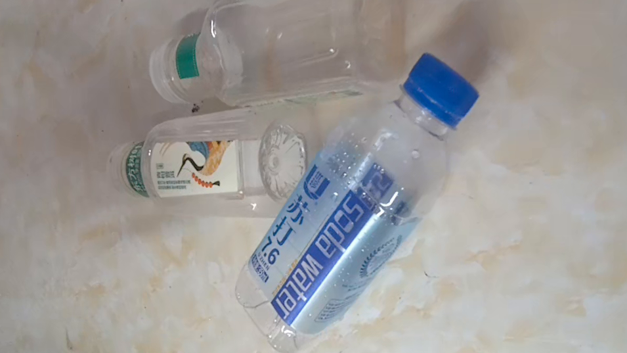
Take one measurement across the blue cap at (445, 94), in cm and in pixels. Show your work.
True size ≈ 3.0 cm
Edges: (412, 68), (468, 112)
Apparent size = √((468 - 412)² + (112 - 68)²) = 71 px
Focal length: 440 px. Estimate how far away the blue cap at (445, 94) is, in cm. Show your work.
Depth = focal length × true size / apparent size = 440 × 3.0 / 71 = 18.6 cm
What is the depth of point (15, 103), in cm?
48.7
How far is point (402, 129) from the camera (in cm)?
19.0
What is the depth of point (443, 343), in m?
0.247
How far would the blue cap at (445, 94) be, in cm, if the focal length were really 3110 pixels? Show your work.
Depth = focal length × true size / apparent size = 3110 × 3.0 / 71 = 131.4 cm
